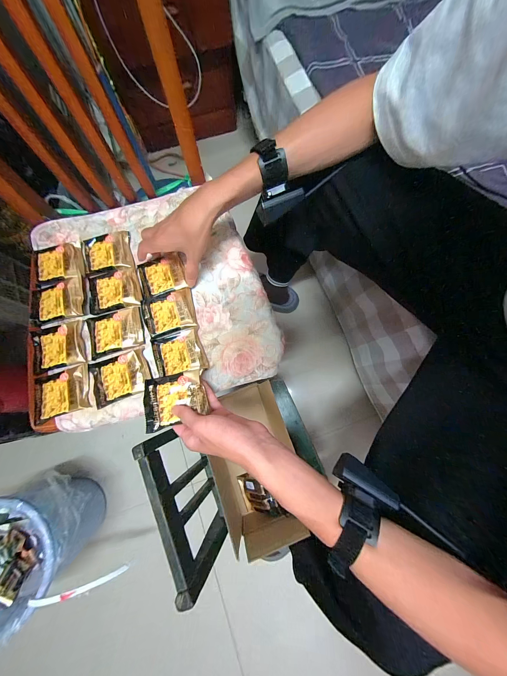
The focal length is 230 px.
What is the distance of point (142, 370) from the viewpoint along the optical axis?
38.6 cm

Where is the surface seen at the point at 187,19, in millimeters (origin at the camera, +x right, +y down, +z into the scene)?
(-212, -1019, 745)

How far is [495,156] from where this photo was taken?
246 millimetres

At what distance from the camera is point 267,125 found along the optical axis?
0.796m

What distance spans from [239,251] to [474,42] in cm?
33.8

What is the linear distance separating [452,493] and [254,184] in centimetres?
50.5

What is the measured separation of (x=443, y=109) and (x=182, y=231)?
0.316 metres

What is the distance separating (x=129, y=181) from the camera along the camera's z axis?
0.456 m

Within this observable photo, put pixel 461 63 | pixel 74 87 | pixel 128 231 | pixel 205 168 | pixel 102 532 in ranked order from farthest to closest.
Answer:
pixel 205 168, pixel 102 532, pixel 128 231, pixel 74 87, pixel 461 63

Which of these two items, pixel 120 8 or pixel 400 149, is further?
pixel 120 8

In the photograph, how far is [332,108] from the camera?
29.0 centimetres

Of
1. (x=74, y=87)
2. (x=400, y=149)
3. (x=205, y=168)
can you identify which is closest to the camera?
(x=400, y=149)

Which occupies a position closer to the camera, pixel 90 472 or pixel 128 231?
pixel 128 231

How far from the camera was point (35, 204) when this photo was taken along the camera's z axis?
0.461 m

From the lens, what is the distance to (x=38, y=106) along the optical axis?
33.2 cm

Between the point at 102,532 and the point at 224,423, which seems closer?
the point at 224,423

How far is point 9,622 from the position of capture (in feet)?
1.560

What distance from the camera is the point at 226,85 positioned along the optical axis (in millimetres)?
897

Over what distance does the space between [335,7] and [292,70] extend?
0.262m

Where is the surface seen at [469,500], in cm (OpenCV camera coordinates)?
(29.1, 21.9, 31.3)

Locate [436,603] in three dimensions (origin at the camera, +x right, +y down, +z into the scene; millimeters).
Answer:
(154, 223, 196)

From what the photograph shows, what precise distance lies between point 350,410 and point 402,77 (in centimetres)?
80.5

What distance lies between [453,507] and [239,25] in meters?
1.322
